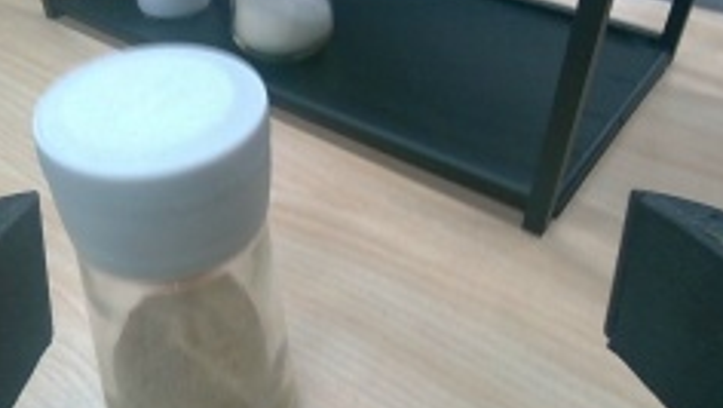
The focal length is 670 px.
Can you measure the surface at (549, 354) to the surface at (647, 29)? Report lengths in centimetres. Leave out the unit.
31.3
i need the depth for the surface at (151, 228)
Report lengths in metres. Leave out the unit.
0.163
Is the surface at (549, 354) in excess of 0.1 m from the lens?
Yes.
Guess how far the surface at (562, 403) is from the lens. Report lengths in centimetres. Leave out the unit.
28.2
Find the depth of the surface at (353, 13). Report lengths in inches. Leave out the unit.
20.4
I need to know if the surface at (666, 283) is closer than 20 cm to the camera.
Yes.
